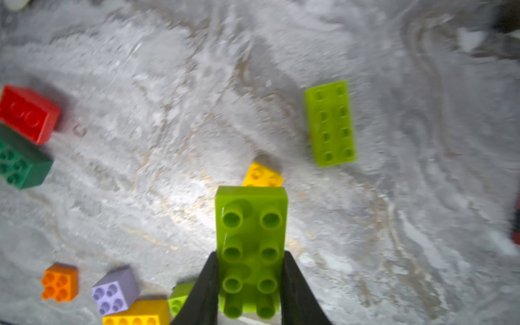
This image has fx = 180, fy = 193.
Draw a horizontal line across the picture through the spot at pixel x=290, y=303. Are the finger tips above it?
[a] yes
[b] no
a
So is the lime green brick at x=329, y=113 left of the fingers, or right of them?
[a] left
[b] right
b
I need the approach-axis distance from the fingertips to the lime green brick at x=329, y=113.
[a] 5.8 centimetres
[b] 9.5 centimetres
b
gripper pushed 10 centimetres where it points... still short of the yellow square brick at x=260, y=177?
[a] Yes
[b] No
b
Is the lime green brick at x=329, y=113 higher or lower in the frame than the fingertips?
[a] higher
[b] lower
a
